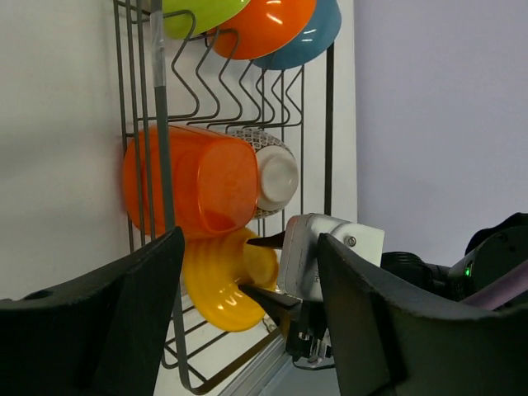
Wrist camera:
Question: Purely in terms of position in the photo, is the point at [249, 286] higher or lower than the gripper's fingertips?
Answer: lower

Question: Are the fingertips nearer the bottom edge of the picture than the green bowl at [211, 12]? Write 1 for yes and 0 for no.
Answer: 1

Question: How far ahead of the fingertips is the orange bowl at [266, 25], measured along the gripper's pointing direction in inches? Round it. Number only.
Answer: 9

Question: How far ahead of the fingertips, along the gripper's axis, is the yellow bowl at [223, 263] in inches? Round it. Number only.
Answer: 3

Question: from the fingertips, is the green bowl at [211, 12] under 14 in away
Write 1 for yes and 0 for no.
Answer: 1

